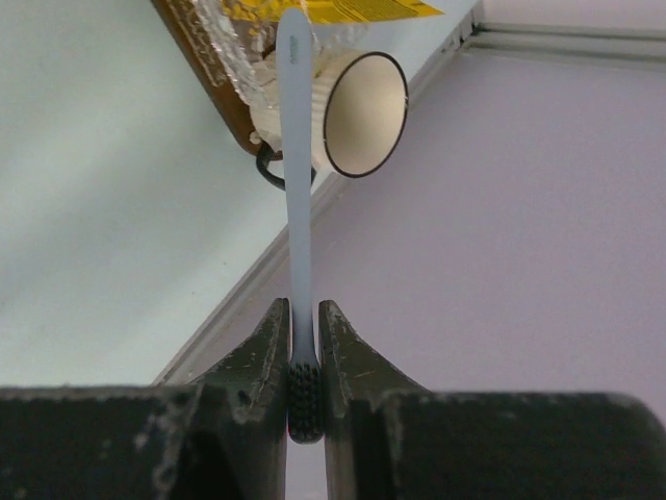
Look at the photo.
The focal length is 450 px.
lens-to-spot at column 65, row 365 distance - 350 millimetres
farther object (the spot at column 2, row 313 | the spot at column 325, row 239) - The spot at column 325, row 239
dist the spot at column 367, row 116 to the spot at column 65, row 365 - 314 millimetres
